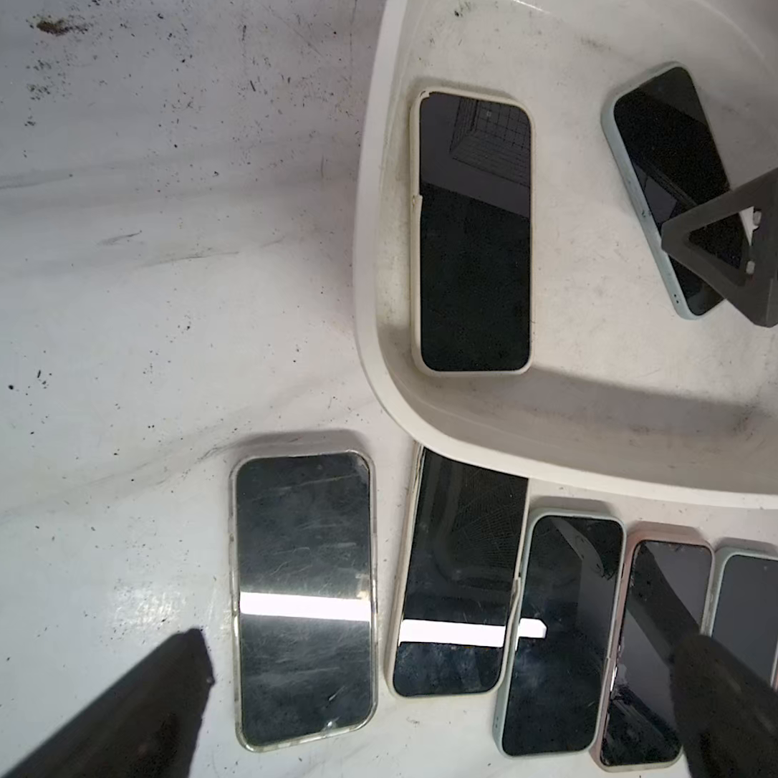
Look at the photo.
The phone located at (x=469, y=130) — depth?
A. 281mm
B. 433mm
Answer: A
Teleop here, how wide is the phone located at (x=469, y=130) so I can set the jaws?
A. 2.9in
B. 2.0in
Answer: A
